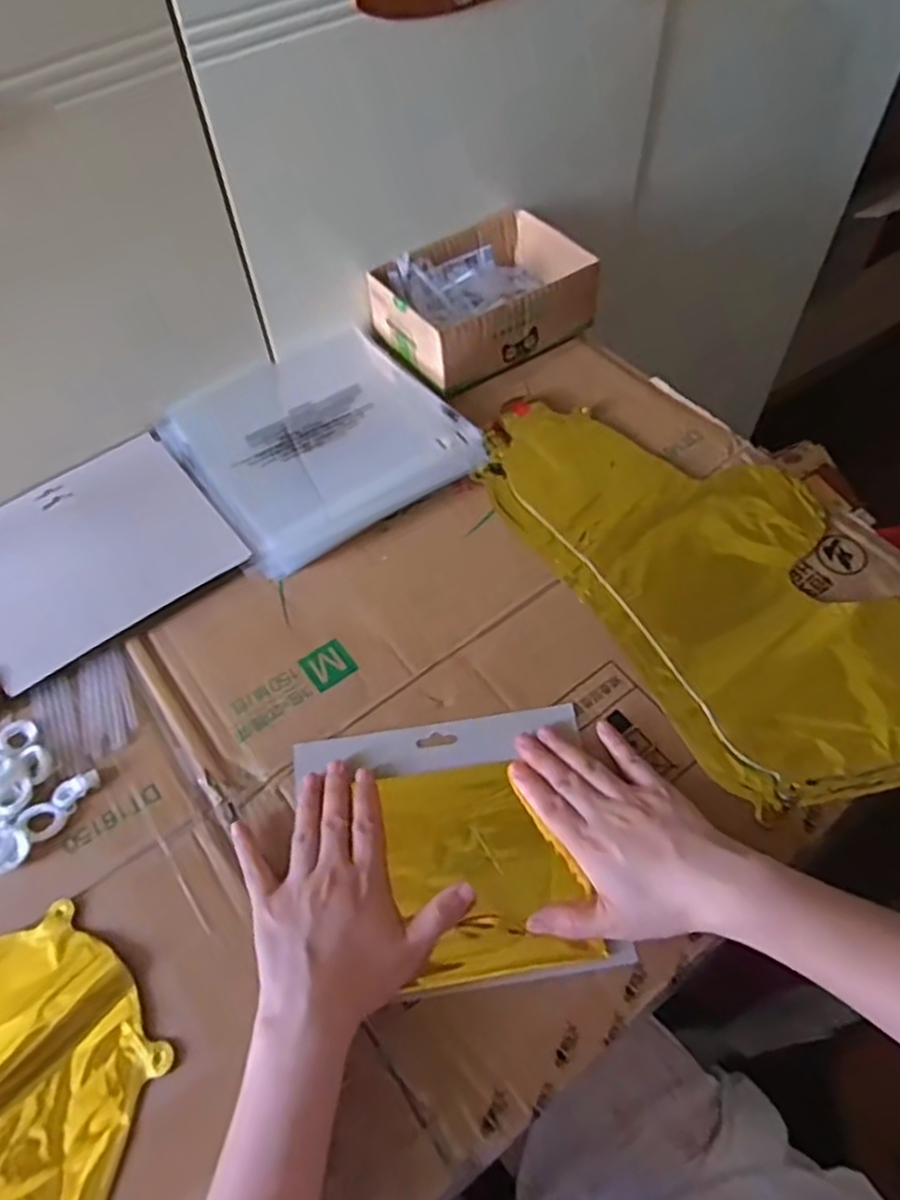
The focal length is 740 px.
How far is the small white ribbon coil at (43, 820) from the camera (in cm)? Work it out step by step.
Opposite edges: (32, 843), (71, 811)
Real size ≈ 3.2 cm
Apparent size = sqrt((71 - 32)^2 + (843 - 811)^2) = 50 px
Depth = focal length * real size / apparent size = 740 * 3.2 / 50 = 47.4 cm
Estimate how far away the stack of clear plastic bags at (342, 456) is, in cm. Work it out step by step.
Opposite edges: (214, 503), (427, 385)
Real size ≈ 21.2 cm
Apparent size = sqrt((427 - 214)^2 + (503 - 385)^2) = 244 px
Depth = focal length * real size / apparent size = 740 * 21.2 / 244 = 64.3 cm
